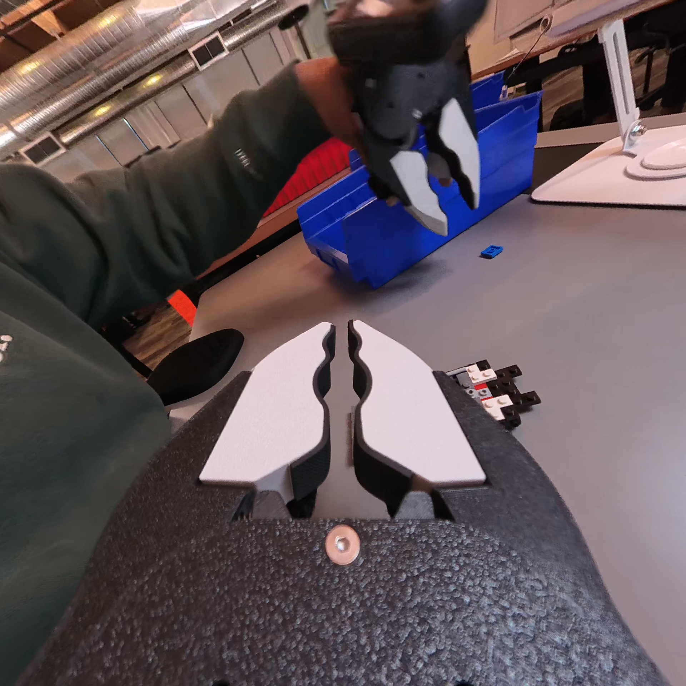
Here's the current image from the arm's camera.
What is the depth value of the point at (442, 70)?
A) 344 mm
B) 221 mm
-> B)
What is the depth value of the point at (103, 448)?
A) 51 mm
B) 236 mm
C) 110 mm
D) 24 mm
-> B)
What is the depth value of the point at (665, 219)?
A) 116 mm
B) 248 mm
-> B)
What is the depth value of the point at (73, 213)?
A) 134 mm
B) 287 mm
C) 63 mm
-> B)
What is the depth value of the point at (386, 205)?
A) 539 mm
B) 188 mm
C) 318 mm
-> C)
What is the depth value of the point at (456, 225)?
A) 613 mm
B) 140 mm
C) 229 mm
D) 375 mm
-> D)
